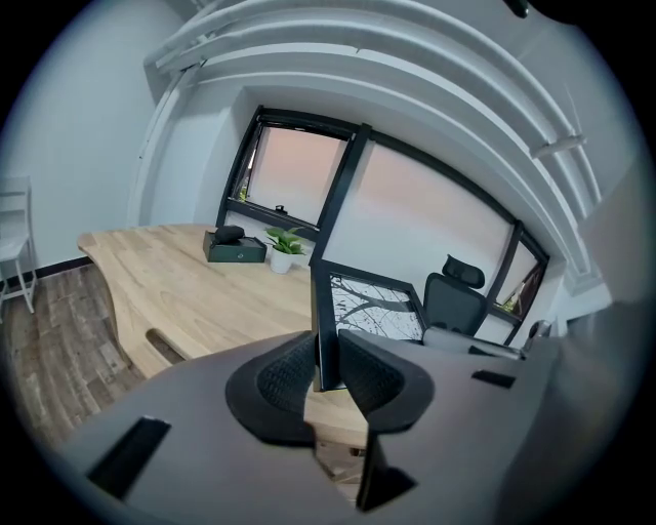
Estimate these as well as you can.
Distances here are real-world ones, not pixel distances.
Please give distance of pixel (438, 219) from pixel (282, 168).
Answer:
about 132.1 cm
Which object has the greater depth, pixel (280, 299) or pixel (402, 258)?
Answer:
pixel (402, 258)
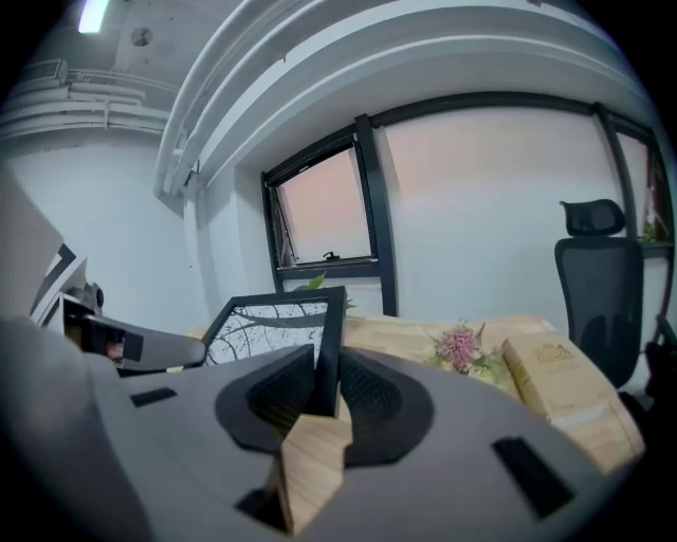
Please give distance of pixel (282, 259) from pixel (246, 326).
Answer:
about 122.1 cm
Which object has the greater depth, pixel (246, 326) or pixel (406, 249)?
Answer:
pixel (406, 249)
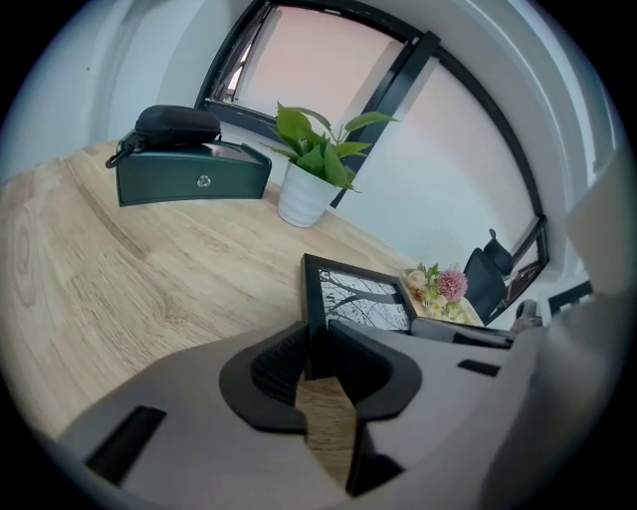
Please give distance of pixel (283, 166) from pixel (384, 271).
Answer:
about 71.5 cm
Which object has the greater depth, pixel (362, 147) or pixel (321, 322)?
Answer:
pixel (362, 147)
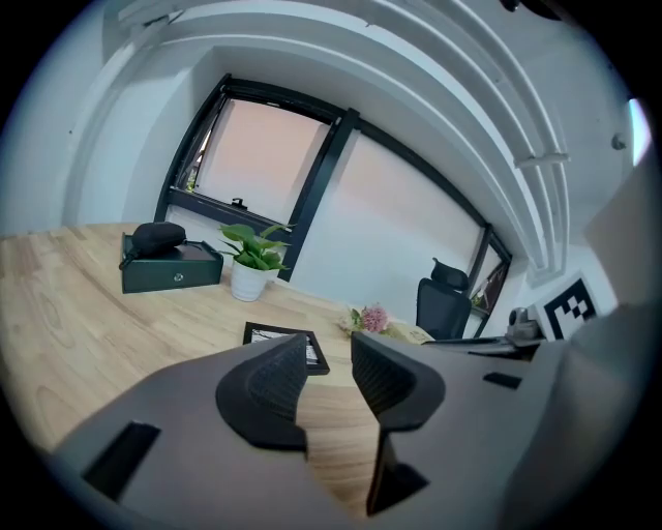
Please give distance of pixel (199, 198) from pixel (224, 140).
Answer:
about 43.6 cm
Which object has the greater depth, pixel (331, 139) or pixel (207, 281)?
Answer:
pixel (331, 139)
